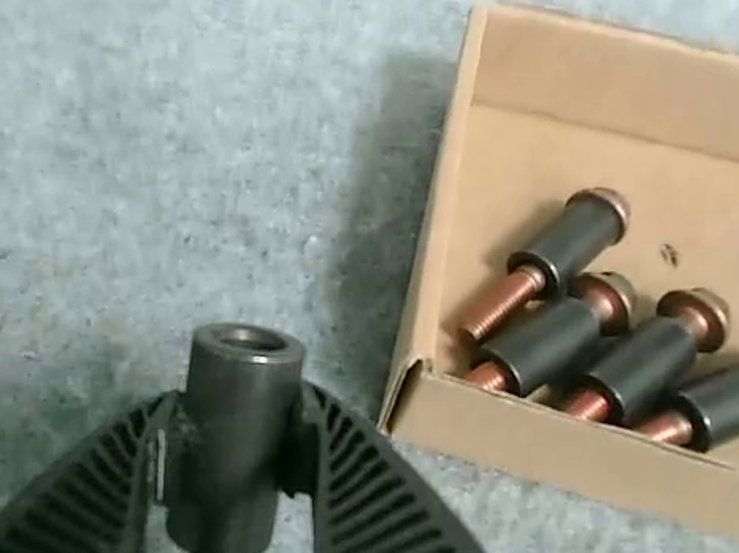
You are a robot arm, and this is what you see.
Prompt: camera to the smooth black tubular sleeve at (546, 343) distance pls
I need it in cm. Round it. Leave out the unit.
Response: 19

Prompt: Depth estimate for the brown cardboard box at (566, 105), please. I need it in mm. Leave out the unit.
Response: 269

